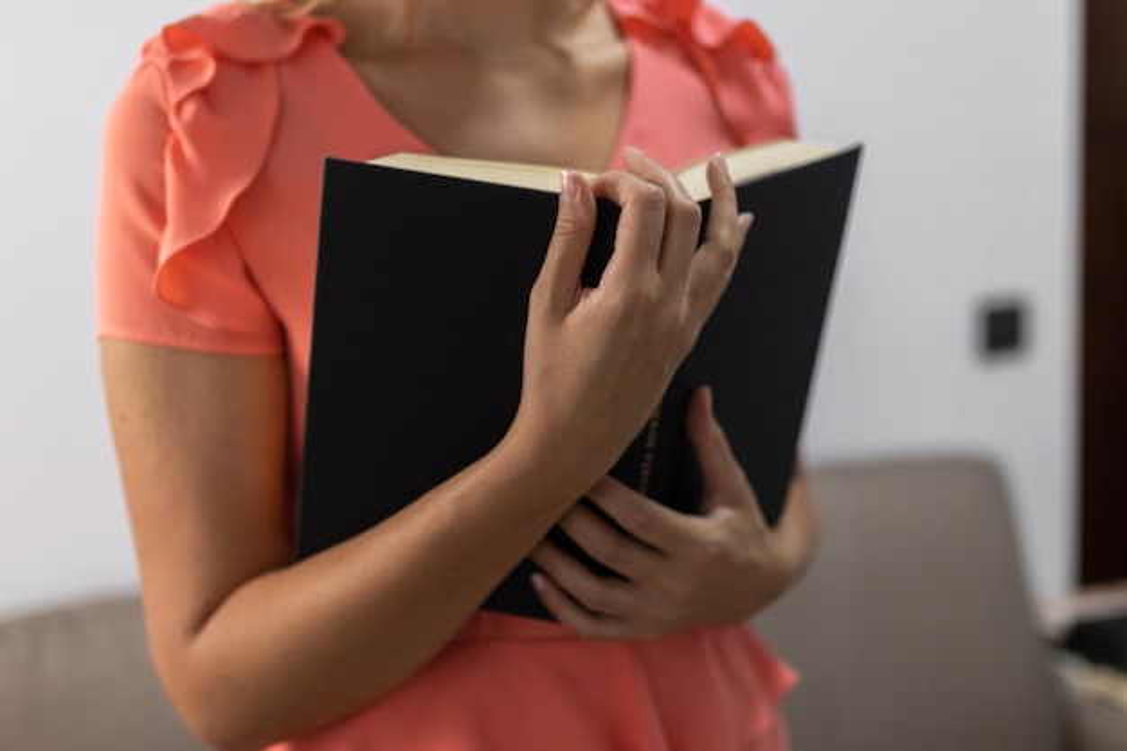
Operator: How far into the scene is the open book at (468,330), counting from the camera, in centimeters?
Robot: 112.7 centimeters.
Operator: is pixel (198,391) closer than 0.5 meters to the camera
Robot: no
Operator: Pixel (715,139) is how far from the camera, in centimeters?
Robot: The depth is 136.7 centimeters.
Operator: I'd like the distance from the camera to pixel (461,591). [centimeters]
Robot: About 113.9 centimeters from the camera.
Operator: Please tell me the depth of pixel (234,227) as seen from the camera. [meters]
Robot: About 1.184 meters from the camera.
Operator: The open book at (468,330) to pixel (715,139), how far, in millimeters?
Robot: roughly 303 millimeters
